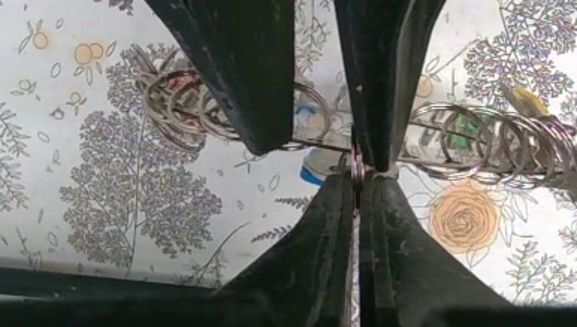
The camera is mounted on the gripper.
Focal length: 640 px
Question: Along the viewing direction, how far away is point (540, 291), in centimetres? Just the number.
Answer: 36.3

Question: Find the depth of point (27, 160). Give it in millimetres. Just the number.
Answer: 382

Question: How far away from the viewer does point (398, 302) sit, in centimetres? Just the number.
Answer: 7.5

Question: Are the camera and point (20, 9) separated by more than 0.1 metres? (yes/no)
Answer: Yes

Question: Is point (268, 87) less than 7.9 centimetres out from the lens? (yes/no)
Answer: No

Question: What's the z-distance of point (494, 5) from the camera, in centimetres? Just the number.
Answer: 32.8

